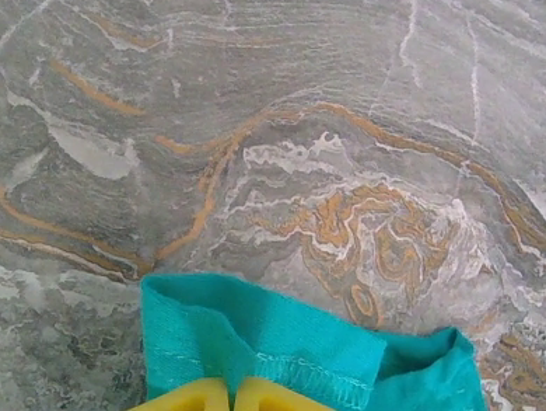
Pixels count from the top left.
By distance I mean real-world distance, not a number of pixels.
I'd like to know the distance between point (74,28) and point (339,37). 3.4 inches
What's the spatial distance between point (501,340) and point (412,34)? 4.3 inches
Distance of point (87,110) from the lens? 6.4 inches
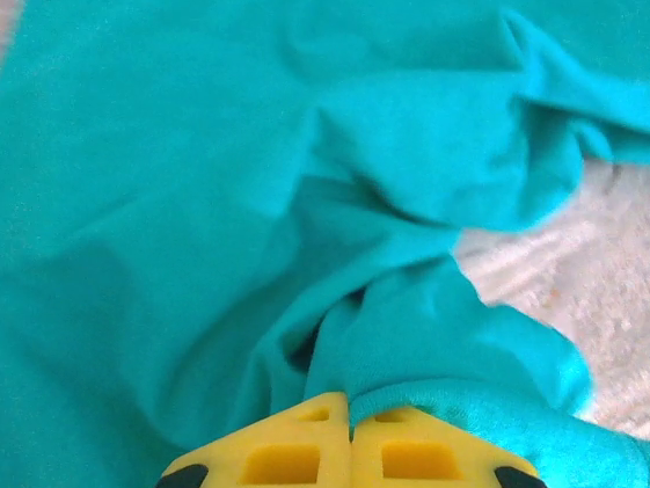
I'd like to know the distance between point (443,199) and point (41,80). 7.5 inches
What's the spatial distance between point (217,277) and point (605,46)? 9.4 inches
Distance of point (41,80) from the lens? 8.4 inches
